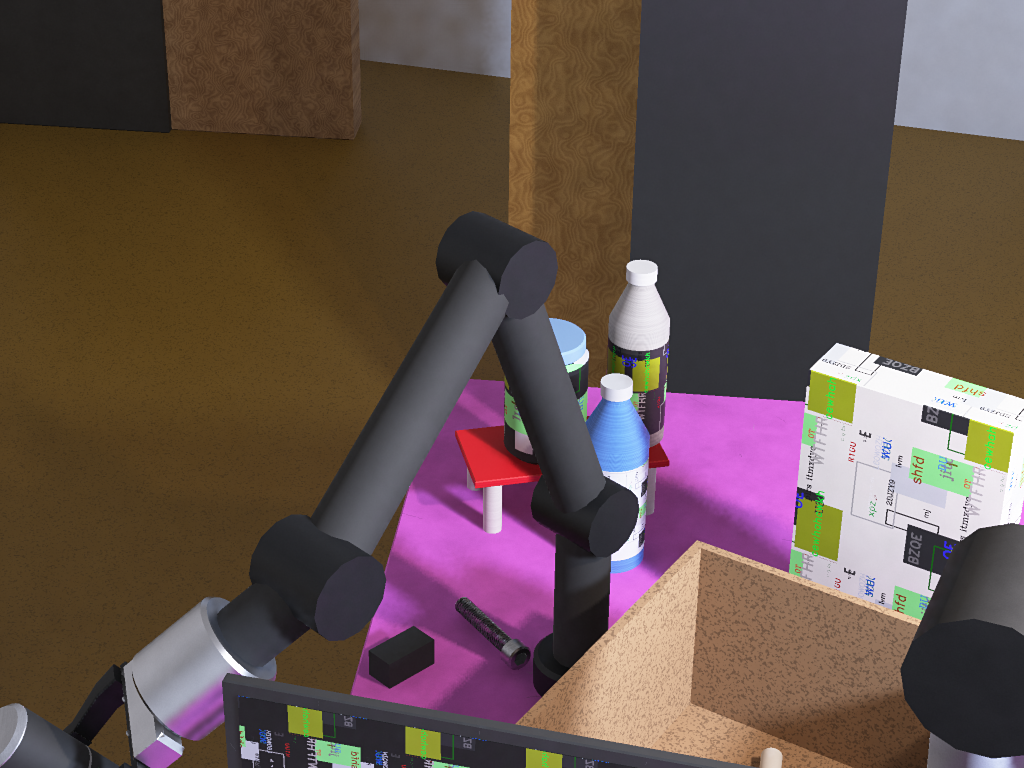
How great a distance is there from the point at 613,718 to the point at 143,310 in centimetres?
253.8

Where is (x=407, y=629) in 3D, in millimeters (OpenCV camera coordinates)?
(-95, 222, 1953)

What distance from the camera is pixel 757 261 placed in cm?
288.9

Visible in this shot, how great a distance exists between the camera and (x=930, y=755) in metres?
1.361

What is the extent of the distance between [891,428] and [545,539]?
17.98 inches

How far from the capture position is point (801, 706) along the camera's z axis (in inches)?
72.29

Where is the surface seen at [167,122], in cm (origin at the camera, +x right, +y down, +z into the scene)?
(-77.2, -58.6, 483.2)

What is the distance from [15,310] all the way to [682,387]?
1647 millimetres

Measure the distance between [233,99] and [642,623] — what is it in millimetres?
3243

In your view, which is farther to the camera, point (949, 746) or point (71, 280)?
point (71, 280)

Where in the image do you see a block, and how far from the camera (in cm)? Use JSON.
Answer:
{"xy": [401, 657], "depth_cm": 191.7}

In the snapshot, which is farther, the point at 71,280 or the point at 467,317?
the point at 71,280

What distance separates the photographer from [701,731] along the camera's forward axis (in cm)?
187.3

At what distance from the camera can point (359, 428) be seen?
3780 millimetres

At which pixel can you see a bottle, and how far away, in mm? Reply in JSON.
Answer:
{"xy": [641, 344], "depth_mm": 2090}

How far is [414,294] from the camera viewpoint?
4.207m

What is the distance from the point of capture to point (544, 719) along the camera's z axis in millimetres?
1642

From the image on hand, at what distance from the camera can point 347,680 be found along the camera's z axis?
10.419 feet

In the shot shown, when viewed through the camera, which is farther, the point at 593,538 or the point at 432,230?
the point at 432,230
